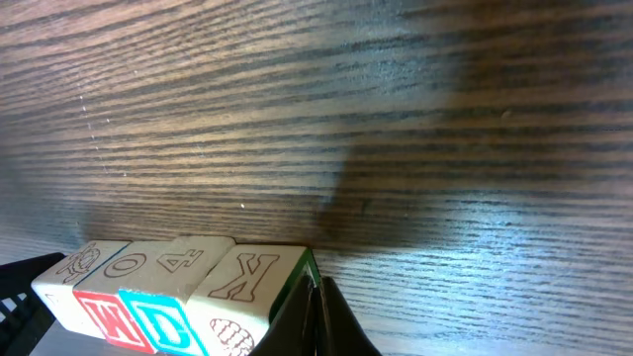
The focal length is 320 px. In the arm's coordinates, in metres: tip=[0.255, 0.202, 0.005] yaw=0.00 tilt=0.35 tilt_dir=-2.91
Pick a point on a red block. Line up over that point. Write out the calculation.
Red block: at (104, 307)
Spot straight below the gripper: (328, 261)
Error right in the picture ≈ -0.077 m
Error up in the picture ≈ -0.023 m
Picture right, in the arm's axes = (cos(yaw), sin(yaw)) = (cos(0.00), sin(0.00)) = (1.000, 0.000)
Picture up, in the arm's axes = (-sin(yaw), cos(yaw)) = (0.000, 1.000)
Move = error right × picture right + error up × picture up = -0.077 × (1.000, 0.000) + (-0.023) × (0.000, 1.000) = (-0.077, -0.023) m
Goal = tip + move = (0.255, 0.202) + (-0.077, -0.023) = (0.178, 0.179) m
Length of the move = √((-0.077)² + (-0.023)²) = 0.080 m
Lined up to begin with (within 0.02 m)? 0.080 ≥ 0.02, so no
